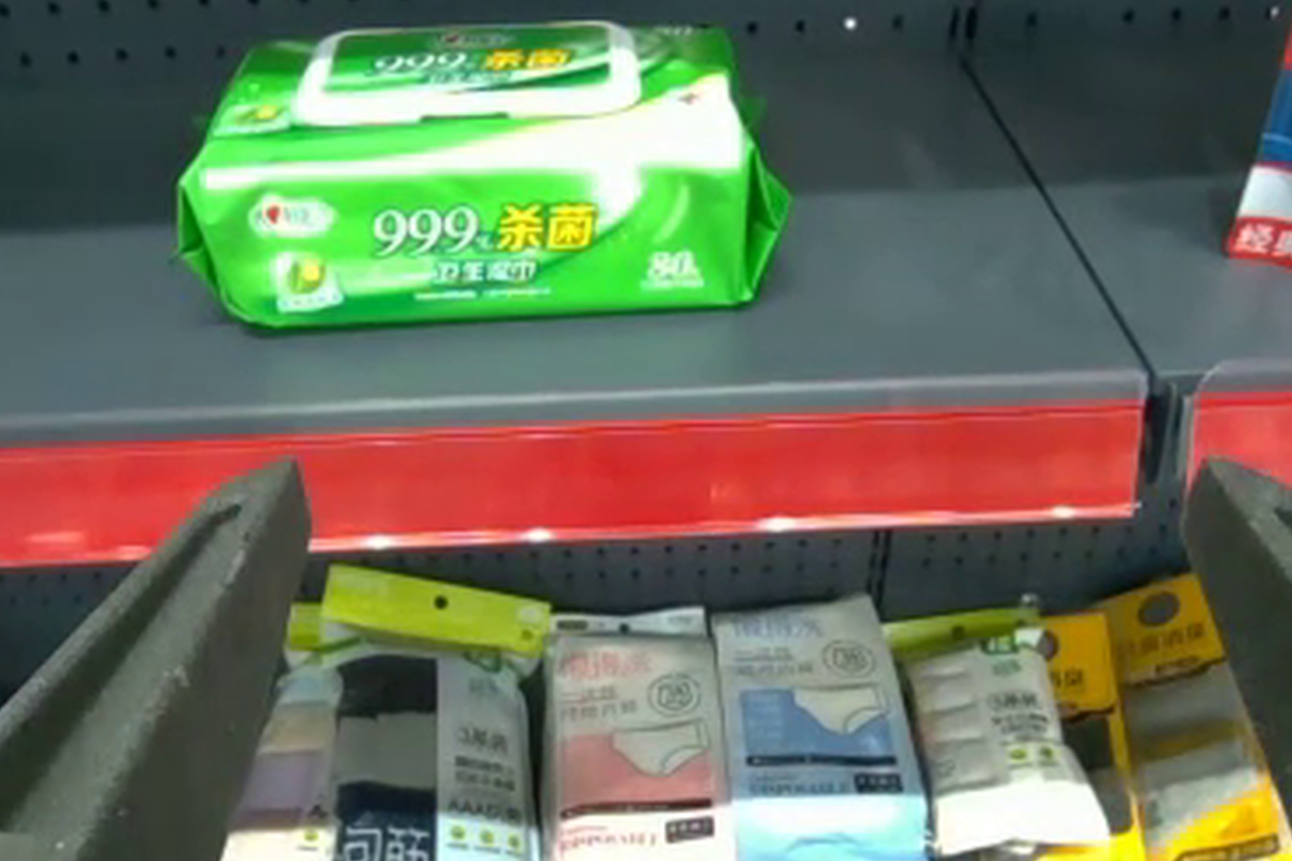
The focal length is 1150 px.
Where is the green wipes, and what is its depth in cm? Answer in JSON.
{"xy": [470, 180], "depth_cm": 37.6}
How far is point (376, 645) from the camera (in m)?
0.794
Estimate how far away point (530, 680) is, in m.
0.802
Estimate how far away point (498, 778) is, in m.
0.736
